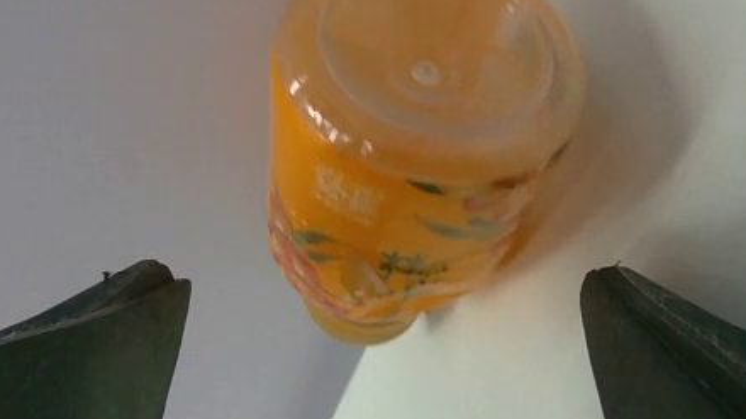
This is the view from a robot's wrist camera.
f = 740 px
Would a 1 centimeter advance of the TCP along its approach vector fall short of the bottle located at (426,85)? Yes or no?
Yes
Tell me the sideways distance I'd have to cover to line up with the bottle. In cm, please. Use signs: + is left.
-0.8
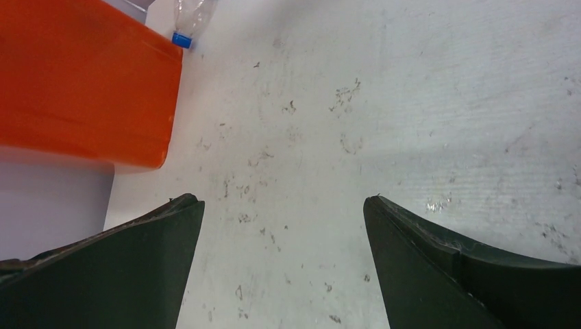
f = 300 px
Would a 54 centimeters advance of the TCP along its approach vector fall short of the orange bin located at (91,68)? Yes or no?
No
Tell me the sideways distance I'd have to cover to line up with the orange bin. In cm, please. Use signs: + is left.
+27.6
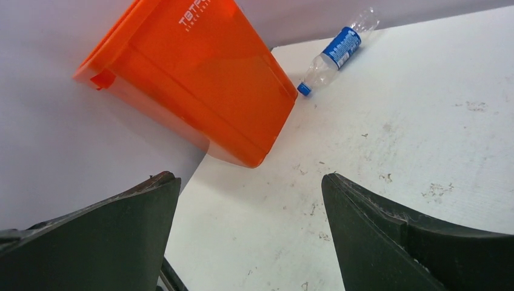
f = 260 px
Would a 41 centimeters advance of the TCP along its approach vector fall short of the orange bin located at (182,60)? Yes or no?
No
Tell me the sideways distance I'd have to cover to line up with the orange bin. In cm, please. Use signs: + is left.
+11.8
